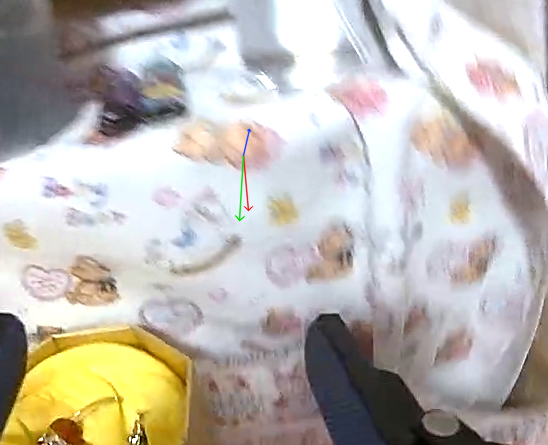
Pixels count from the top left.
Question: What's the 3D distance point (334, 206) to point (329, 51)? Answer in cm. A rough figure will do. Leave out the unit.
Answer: 8

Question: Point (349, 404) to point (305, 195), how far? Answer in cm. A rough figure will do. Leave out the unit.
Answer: 17

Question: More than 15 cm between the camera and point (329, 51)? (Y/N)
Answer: Y

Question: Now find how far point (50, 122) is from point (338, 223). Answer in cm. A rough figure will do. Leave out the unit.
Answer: 16

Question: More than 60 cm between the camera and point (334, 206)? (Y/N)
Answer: N

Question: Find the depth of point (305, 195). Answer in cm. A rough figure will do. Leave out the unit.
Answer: 25

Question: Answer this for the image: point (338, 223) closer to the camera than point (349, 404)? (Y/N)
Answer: N

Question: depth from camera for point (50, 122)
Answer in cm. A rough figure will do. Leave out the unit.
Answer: 24

